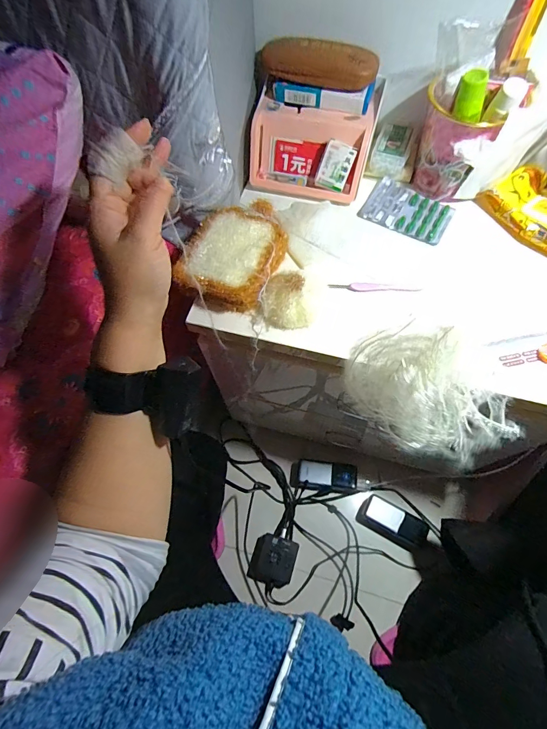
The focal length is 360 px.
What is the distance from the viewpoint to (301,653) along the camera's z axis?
241 millimetres

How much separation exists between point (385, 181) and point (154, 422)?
0.475 metres

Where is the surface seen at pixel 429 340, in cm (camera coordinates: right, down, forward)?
(10.2, -1.5, 23.6)

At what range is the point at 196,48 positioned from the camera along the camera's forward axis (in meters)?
0.337

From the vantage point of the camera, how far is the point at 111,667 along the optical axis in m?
0.207

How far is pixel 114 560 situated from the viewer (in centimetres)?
29.7

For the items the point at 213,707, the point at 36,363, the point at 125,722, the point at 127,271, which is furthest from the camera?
the point at 36,363

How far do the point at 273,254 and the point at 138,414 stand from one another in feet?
0.836

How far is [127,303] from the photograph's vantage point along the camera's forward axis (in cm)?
28.7

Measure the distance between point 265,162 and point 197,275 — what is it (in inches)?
9.09

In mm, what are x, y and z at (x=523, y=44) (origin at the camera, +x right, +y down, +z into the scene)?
(297, -379, 426)

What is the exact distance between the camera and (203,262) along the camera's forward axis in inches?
18.04

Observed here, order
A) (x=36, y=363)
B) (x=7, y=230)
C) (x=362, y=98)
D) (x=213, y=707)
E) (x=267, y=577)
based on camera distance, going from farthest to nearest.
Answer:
1. (x=267, y=577)
2. (x=362, y=98)
3. (x=36, y=363)
4. (x=7, y=230)
5. (x=213, y=707)

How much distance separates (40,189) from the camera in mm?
364

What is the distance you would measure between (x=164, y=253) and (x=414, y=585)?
797 millimetres

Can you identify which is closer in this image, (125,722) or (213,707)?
(125,722)

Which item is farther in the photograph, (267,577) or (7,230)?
(267,577)

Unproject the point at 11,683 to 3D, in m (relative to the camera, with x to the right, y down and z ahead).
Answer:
(-0.139, 0.169, 0.190)

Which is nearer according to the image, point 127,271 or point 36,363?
point 127,271

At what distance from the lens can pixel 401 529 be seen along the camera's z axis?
0.748 metres

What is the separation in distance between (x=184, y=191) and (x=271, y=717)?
50.2cm

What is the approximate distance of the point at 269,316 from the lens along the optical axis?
0.441m

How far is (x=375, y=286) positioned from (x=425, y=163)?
0.648ft
